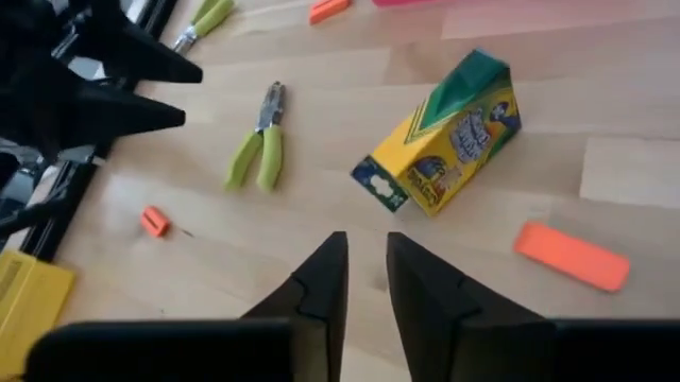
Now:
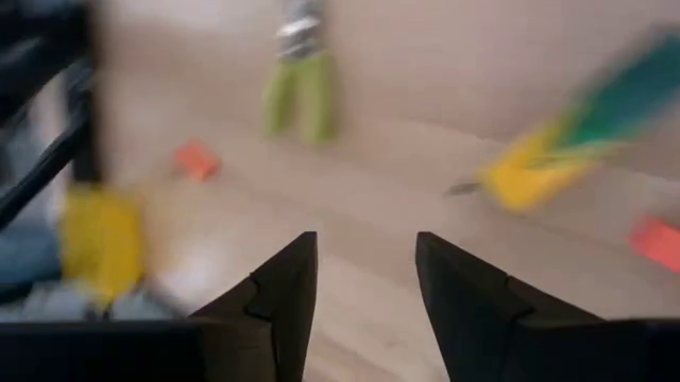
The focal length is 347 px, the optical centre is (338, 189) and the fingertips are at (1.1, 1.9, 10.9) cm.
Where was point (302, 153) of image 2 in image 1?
[250, 207]
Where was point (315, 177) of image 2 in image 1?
[257, 228]
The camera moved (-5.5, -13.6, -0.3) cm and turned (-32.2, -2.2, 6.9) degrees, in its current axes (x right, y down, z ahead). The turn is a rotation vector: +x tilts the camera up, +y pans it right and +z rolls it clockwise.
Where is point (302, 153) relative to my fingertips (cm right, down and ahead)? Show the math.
Same point in image 1: (250, 207)
Lens distortion: small
Without the rotation = (250, 207) rotated by (32.2, 2.2, -6.9) degrees = (244, 8)
Parallax in y = 8 - 153 = -145 px
Pixels from centre = 8 - 189 = -181 px
Depth = (focal length × move down - pixels from centre × move ahead) / parallax = (347 × (-13.6) - (-181) × (-0.3)) / (-145) = (-4719.2 - 54.3) / (-145) = -4773.5 / (-145) = 32.9 cm
Right of the camera = (x - centre x) × depth / focal length = (302 - 338) × 32.9 / 347 = -3.4 cm
Down from the camera = (y - centre y) × depth / focal length = (153 - 189) × 32.9 / 347 = -3.4 cm
From the fingertips = (right, down, depth) - fingertips = (-3.4, -3.4, 32.9) - (1.1, 1.9, 10.9) = (-4.5, -5.3, 22.0) cm
Between the fingers? no
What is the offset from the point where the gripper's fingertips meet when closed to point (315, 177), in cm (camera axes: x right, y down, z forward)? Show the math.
Same point in image 1: (257, 228)
Lens distortion: small
Without the rotation = (257, 228) rotated by (32.2, 2.2, -6.9) degrees = (257, 33)
Parallax in y = 33 - 177 = -144 px
Pixels from centre = 33 - 189 = -156 px
Depth = (focal length × move down - pixels from centre × move ahead) / parallax = (347 × (-13.6) - (-156) × (-0.3)) / (-144) = (-4719.2 - 46.8) / (-144) = -4766 / (-144) = 33.1 cm
Right of the camera = (x - centre x) × depth / focal length = (315 - 338) × 33.1 / 347 = -2.2 cm
Down from the camera = (y - centre y) × depth / focal length = (177 - 189) × 33.1 / 347 = -1.1 cm
From the fingertips = (right, down, depth) - fingertips = (-2.2, -1.1, 33.1) - (1.1, 1.9, 10.9) = (-3.3, -3.0, 22.2) cm
Between the fingers? no
